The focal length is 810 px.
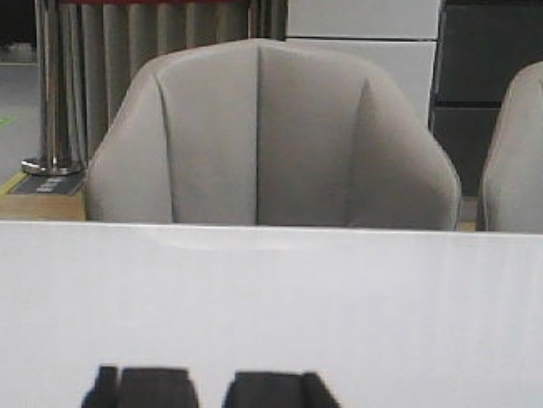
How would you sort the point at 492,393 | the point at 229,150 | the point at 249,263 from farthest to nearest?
the point at 229,150 → the point at 249,263 → the point at 492,393

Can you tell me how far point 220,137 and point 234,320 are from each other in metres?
0.54

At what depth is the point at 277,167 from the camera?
46.91 inches

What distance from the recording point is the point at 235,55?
3.978 feet

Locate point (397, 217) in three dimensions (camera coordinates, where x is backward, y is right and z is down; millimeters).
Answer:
(-1123, 169, 18)

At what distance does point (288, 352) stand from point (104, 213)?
0.51m

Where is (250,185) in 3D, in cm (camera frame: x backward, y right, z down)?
(-119.8, -3.1, -2.7)

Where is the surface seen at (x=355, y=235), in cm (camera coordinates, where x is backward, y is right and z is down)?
(-89.7, 9.1, 3.5)

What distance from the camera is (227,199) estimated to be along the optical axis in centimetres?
118.1

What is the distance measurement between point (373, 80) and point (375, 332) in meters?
0.59

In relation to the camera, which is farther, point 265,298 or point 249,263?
point 249,263

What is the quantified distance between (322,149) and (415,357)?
591 millimetres

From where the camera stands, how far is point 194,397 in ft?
0.34

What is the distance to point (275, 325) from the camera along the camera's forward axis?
0.66 meters

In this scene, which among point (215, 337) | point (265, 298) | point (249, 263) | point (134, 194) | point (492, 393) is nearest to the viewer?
point (492, 393)

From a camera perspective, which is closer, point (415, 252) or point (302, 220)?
point (415, 252)

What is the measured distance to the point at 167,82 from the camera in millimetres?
1156

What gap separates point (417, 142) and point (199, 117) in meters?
0.30

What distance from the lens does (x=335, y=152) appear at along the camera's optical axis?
116.5 cm

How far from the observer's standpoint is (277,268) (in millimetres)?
789

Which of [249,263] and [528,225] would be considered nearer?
[249,263]

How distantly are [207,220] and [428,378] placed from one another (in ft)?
2.08

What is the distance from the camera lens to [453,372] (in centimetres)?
59.2
